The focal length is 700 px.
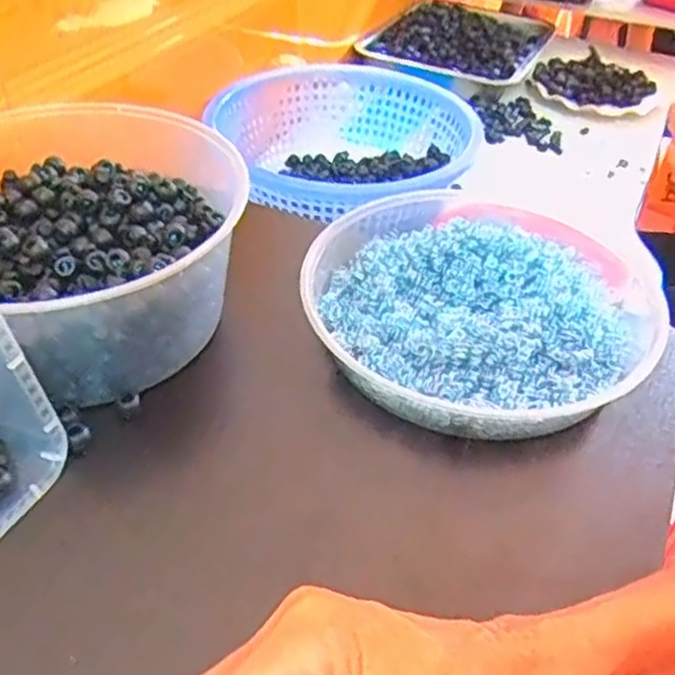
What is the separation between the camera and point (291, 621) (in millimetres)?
215

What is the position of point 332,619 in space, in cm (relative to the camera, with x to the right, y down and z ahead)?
(-0.2, 8.7, 21.5)

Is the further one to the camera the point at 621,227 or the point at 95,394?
the point at 621,227

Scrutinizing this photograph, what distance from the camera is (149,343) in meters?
0.397

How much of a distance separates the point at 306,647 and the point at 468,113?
2.067 ft

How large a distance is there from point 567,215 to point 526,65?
26.6cm

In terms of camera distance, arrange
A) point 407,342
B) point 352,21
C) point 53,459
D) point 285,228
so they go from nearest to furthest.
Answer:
point 53,459, point 407,342, point 285,228, point 352,21

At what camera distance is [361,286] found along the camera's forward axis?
1.582 feet

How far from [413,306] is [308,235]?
13.1 centimetres

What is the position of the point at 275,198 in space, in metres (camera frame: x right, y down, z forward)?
(-0.057, -0.127, 0.639)

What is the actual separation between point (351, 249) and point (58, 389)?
0.749ft

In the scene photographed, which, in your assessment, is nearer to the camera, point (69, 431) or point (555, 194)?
point (69, 431)

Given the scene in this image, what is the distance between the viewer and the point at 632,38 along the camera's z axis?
1.232 m

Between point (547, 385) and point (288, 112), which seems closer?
point (547, 385)

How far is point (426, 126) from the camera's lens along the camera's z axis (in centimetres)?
78.2

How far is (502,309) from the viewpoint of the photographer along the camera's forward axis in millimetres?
458

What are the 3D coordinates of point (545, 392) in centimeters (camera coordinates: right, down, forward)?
(12.0, 3.2, 40.4)

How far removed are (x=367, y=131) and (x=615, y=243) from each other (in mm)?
350

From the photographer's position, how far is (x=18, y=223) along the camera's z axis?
1.475 feet

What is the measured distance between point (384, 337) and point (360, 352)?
2.0 cm

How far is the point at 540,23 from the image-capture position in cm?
114.1

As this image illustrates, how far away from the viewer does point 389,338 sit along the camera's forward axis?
1.420 ft

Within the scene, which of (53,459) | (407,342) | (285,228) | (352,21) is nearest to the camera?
(53,459)
